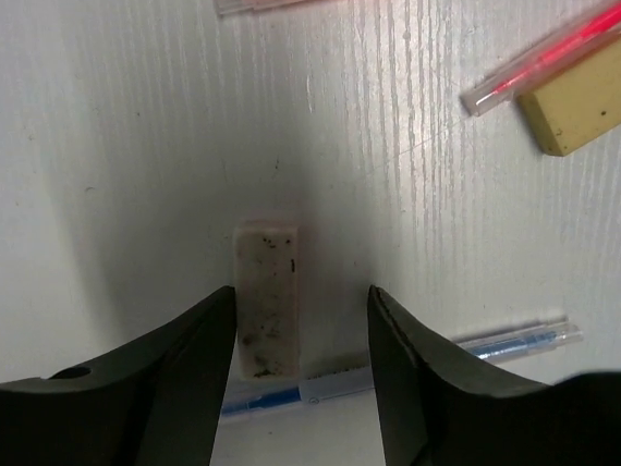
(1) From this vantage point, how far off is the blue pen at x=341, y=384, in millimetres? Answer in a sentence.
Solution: The blue pen at x=341, y=384 sits 154mm from the camera.
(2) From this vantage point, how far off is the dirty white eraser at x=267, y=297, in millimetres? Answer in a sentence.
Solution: The dirty white eraser at x=267, y=297 sits 140mm from the camera.
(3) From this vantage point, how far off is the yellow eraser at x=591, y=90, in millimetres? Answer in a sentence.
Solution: The yellow eraser at x=591, y=90 sits 121mm from the camera.
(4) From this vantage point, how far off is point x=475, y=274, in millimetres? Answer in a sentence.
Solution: Point x=475, y=274 sits 145mm from the camera.
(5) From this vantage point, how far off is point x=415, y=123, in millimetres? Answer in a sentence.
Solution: Point x=415, y=123 sits 134mm from the camera.
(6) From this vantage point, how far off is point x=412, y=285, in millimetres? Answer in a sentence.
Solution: Point x=412, y=285 sits 147mm from the camera.
